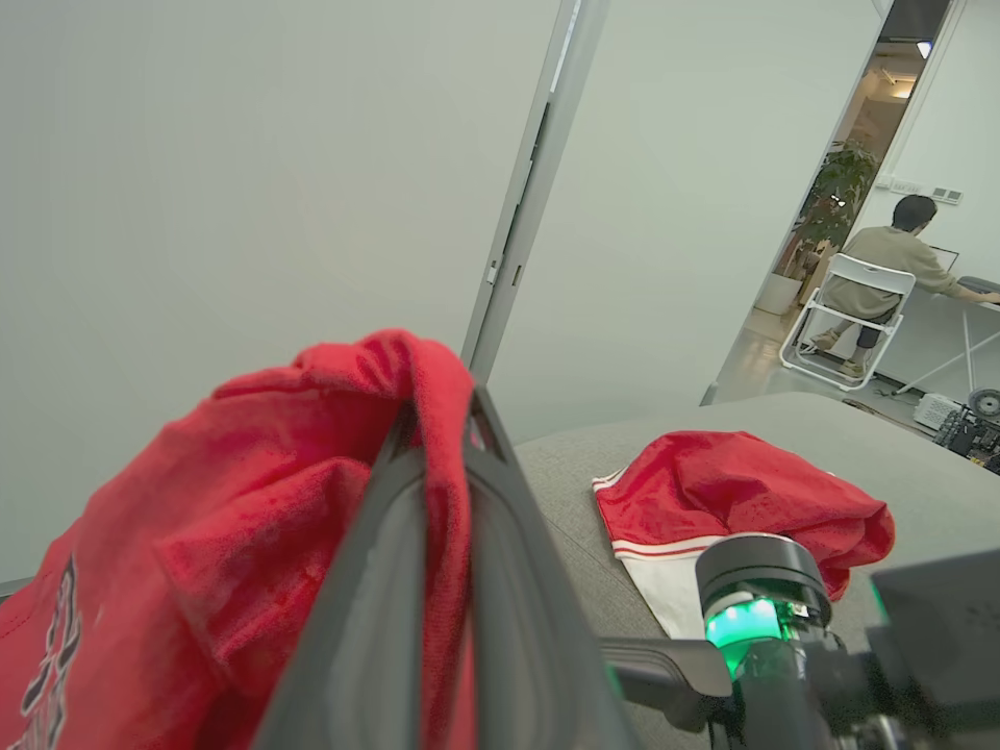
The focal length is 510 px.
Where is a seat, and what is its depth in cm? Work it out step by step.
Location: (849, 269)
Edge pixels: (809, 299), (889, 342)
Size in pixels = √((889 - 809)² + (342 - 299)²) = 91 px
True size ≈ 52.1 cm
Depth = focal length · true size / size in pixels = 510 · 52.1 / 91 = 292.0 cm
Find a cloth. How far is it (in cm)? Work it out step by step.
Location: (709, 488)
Edge pixels: (615, 554), (857, 488)
Size in pixels = √((857 - 615)² + (554 - 488)²) = 251 px
True size ≈ 20.8 cm
Depth = focal length · true size / size in pixels = 510 · 20.8 / 251 = 42.3 cm
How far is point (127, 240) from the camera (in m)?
0.481
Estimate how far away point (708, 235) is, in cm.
111.3
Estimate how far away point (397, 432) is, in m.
0.087
